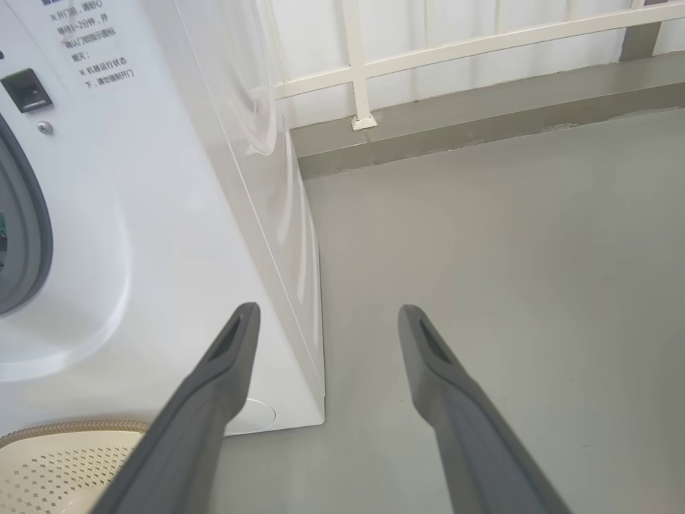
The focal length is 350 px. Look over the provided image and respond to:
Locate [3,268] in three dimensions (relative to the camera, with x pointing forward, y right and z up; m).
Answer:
(0.252, -0.268, -0.009)

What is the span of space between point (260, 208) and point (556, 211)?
0.626 metres

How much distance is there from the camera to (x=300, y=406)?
14.79 inches

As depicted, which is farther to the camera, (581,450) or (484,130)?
(484,130)

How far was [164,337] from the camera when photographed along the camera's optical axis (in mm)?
286

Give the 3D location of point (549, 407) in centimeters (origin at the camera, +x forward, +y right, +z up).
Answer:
(42.0, 24.1, -17.5)

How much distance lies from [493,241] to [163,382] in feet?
1.898

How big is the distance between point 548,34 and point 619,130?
297 mm

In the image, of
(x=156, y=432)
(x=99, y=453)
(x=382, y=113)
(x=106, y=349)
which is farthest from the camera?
(x=382, y=113)

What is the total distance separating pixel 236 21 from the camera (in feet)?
1.078

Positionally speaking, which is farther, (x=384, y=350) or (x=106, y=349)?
(x=384, y=350)

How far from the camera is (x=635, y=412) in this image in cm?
39.8

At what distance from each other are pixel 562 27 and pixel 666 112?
0.351m

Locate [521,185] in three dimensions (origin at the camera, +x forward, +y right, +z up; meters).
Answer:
(0.783, 0.389, 0.156)

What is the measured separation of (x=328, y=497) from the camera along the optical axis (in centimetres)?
38.5

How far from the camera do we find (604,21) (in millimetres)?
862

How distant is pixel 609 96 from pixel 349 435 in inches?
39.96

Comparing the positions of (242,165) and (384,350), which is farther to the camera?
(384,350)

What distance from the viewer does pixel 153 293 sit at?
0.256 m

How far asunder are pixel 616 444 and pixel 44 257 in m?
0.570

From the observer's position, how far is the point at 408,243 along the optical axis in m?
0.699

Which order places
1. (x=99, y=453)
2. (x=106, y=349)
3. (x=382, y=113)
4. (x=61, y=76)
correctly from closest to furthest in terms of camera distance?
(x=61, y=76) → (x=106, y=349) → (x=99, y=453) → (x=382, y=113)

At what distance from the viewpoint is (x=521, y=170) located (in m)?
0.832
